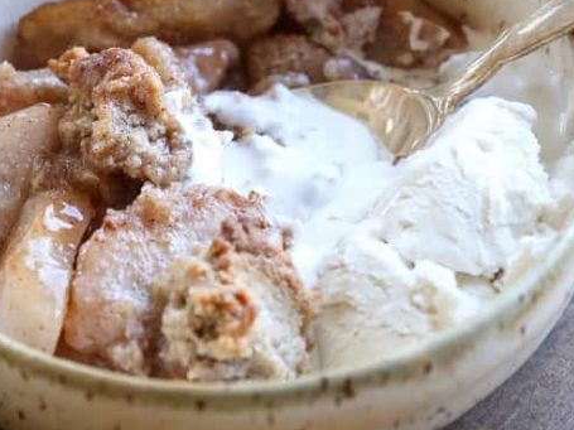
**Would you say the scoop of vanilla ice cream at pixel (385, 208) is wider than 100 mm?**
no

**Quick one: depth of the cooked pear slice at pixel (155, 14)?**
503 mm

